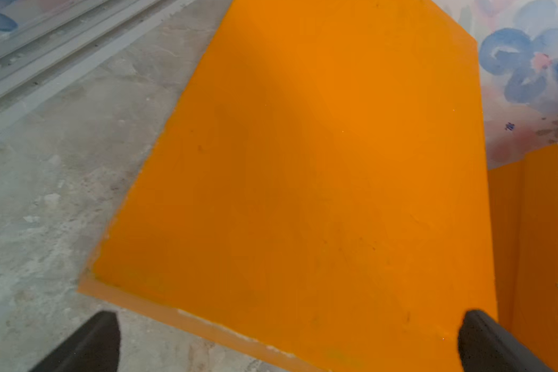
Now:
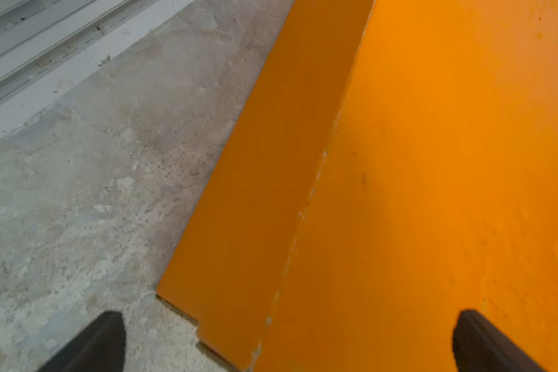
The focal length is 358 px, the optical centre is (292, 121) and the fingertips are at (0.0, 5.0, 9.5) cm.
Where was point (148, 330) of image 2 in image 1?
[71, 318]
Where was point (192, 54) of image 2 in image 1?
[113, 94]
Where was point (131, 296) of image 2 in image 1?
[56, 290]
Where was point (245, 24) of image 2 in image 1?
[161, 69]
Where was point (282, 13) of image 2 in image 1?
[195, 57]
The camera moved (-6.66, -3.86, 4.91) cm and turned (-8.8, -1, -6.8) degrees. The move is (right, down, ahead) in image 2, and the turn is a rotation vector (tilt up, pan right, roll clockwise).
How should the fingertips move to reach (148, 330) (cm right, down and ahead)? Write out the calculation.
Same point in image 1: (71, 318)
Lens distortion: small
Without the rotation = (71, 318) rotated by (8.8, 1, 6.8) degrees = (76, 226)
Parallax in y = 226 − 330 = -104 px
Pixels from centre = 226 − 121 = 105 px
Depth = (focal length × move down − pixels from centre × move ahead) ÷ parallax = (358 × (-3.86) − 105 × 4.91) ÷ (-104) = (-1381.88 − 515.55) ÷ (-104) = -1897.43 ÷ (-104) = 18.2 cm
Right of the camera ≈ -7.4 cm
Down from the camera ≈ 9.9 cm
Offset = (right, down, depth) − fingertips = (-7.4, 9.9, 18.2) − (0.0, 5.0, 9.5) = (-7.4, 4.9, 8.7) cm
Between the fingers? no
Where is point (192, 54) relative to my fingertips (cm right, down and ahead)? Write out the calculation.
Same point in image 1: (113, 94)
Lens distortion: small
Without the rotation = (113, 94) rotated by (8.8, 1, 6.8) degrees = (124, 17)
Parallax in x = 124 − 192 = -68 px
Pixels from centre = 124 − 292 = -168 px
Depth = (focal length × move right − pixels from centre × move ahead) ÷ parallax = (358 × (-6.66) − (-168) × 4.91) ÷ (-68) = (-2384.28 − (-824.88)) ÷ (-68) = -1559.4 ÷ (-68) = 22.9 cm
Right of the camera ≈ -6.4 cm
Down from the camera ≈ -4.0 cm
Offset = (right, down, depth) − fingertips = (-6.4, -4.0, 22.9) − (0.0, 5.0, 9.5) = (-6.4, -9.0, 13.4) cm
Between the fingers? no
